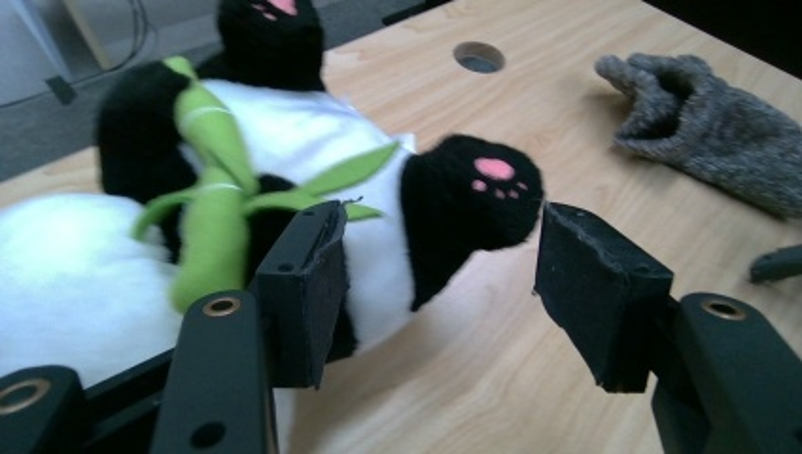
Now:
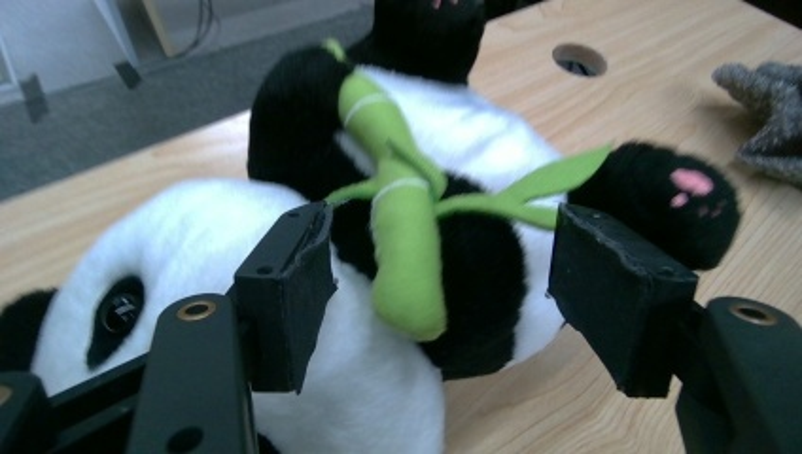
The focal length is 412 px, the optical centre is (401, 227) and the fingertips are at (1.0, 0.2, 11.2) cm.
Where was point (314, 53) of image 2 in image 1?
[150, 71]
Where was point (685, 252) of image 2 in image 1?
[494, 232]
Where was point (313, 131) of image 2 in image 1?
[151, 144]
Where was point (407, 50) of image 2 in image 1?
[252, 62]
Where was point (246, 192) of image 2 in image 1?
[77, 205]
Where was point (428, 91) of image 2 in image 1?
[276, 100]
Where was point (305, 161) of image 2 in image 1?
[144, 173]
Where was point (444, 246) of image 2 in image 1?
[252, 241]
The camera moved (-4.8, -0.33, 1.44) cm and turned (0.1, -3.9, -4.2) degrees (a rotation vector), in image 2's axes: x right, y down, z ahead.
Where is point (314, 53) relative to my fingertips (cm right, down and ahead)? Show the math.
In image 1: (150, 71)
Lens distortion: small
Without the rotation = (150, 71) rotated by (-0.1, 3.9, 4.2) degrees = (199, 61)
Shift in x = 199 - 314 = -115 px
Pixels from centre = 199 - 401 = -202 px
Depth = (focal length * move right - pixels from centre * move ahead) / shift = (412 * (-4.8) - (-202) * 1.44) / (-115) = (-1977.6 - (-290.88)) / (-115) = -1686.72 / (-115) = 14.7 cm
Right of the camera = (x - centre x) * depth / focal length = (314 - 401) * 14.7 / 412 = -3.1 cm
Down from the camera = (y - centre y) * depth / focal length = (53 - 227) * 14.7 / 412 = -6.2 cm
Offset = (right, down, depth) - fingertips = (-3.1, -6.2, 14.7) - (1.0, 0.2, 11.2) = (-4.1, -6.4, 3.5) cm
Between the fingers? no
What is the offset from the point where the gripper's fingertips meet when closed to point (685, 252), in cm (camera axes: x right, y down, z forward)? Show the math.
In image 1: (494, 232)
Lens distortion: small
Without the rotation = (494, 232) rotated by (-0.1, 3.9, 4.2) degrees = (523, 241)
Shift in x = 523 - 685 = -162 px
Pixels from centre = 523 - 401 = 122 px
Depth = (focal length * move right - pixels from centre * move ahead) / shift = (412 * (-4.8) - 122 * 1.44) / (-162) = (-1977.6 - 175.68) / (-162) = -2153.28 / (-162) = 13.3 cm
Right of the camera = (x - centre x) * depth / focal length = (685 - 401) * 13.3 / 412 = 9.2 cm
Down from the camera = (y - centre y) * depth / focal length = (252 - 227) * 13.3 / 412 = 0.8 cm
Offset = (right, down, depth) - fingertips = (9.2, 0.8, 13.3) - (1.0, 0.2, 11.2) = (8.2, 0.6, 2.1) cm
Between the fingers? no
